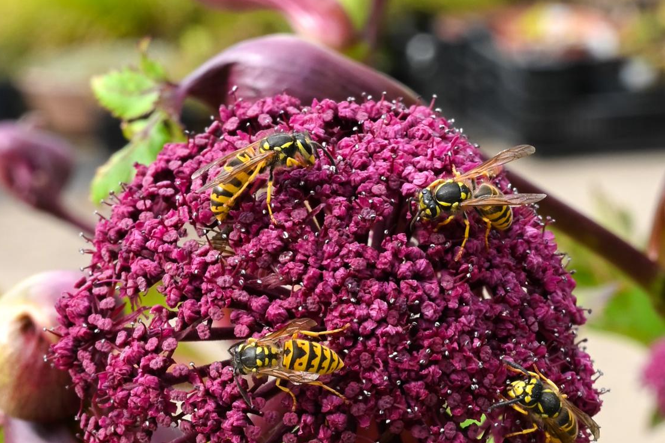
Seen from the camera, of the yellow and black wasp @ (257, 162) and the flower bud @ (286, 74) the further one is the flower bud.
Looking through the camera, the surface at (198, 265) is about 7.4 inches away.
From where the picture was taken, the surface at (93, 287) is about 7.8 inches away.
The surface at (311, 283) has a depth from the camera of 7.3 inches.
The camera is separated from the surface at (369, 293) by 7.2 inches.
